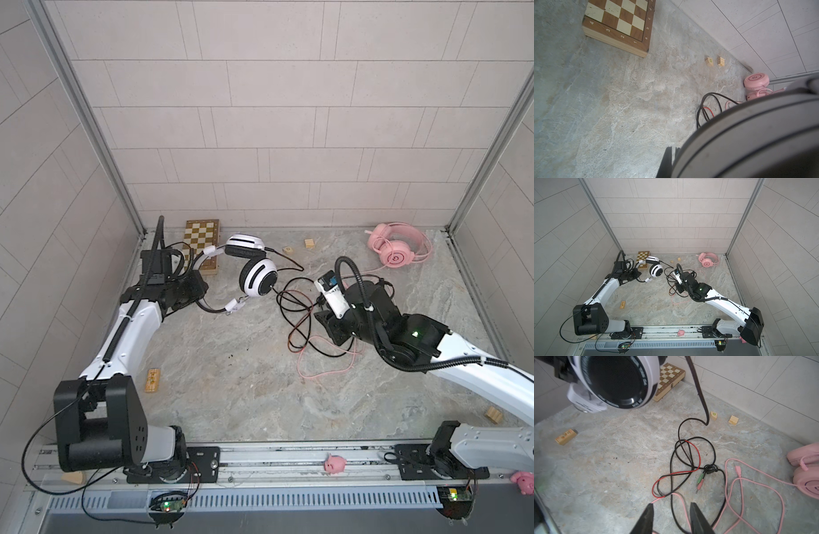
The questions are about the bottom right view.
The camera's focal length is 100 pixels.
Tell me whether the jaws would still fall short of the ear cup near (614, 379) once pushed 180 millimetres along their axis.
nope

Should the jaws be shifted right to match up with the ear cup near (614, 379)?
nope

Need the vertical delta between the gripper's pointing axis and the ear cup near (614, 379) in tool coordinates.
You need 105 millimetres up.

